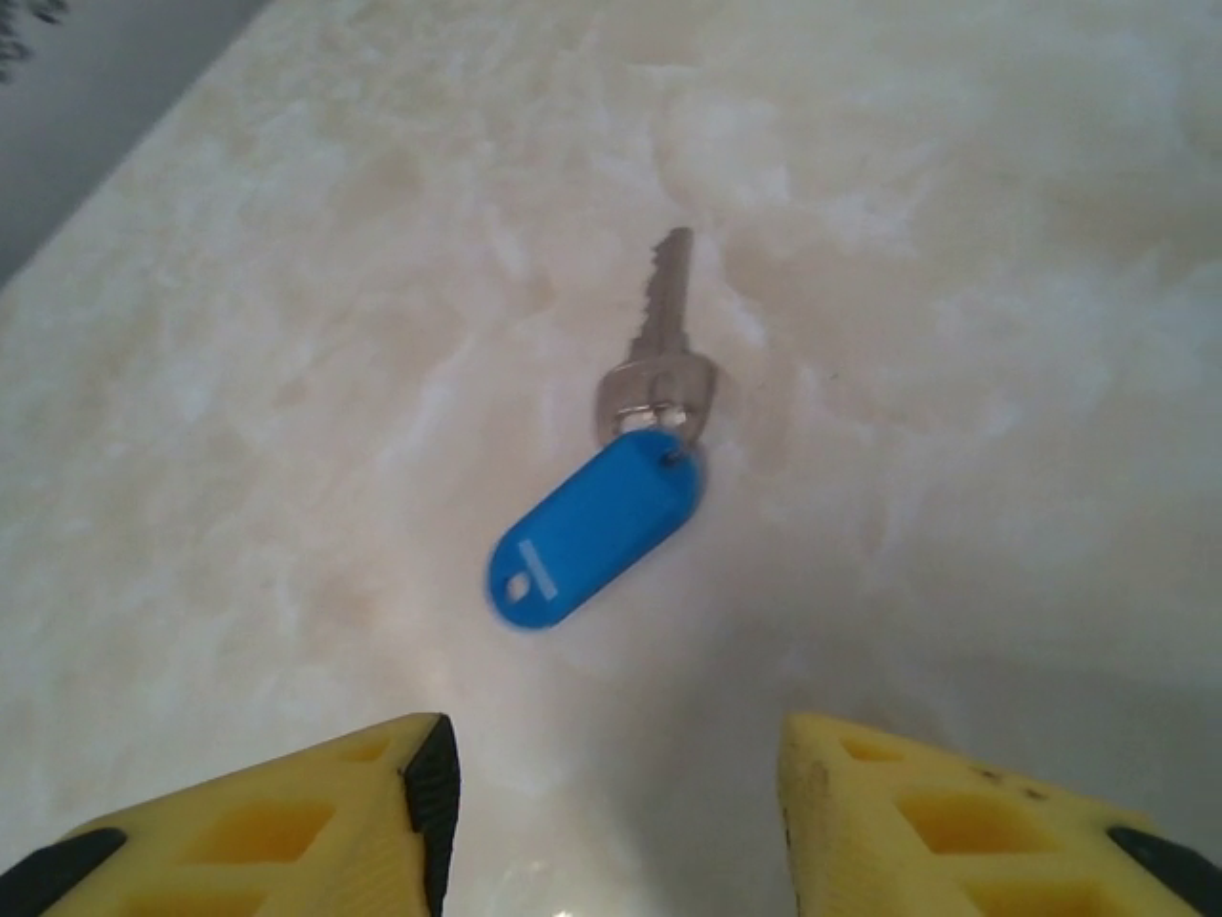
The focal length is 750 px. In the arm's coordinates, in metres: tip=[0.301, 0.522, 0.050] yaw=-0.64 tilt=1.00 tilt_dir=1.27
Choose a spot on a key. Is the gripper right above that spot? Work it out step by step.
Key: at (625, 501)
Going straight down, the gripper lands at: (710, 770)
Gap right in the image ~ -0.010 m
Gap up in the image ~ 0.046 m
Image right, in the arm's axes = (cos(yaw), sin(yaw)) = (cos(-0.64), sin(-0.64)) = (0.802, -0.597)
Image up, in the arm's axes = (-sin(yaw), cos(yaw)) = (0.597, 0.802)
Move = gap right * image right + gap up * image up = -0.010 * (0.802, -0.597) + 0.046 * (0.597, 0.802) = (0.019, 0.043) m
New position = tip + move = (0.301, 0.522) + (0.019, 0.043) = (0.320, 0.565) m
Length of the move = sqrt(0.019**2 + 0.043**2) = 0.047 m
Lined up (within 0.02 m)? 0.047 >= 0.02, so no
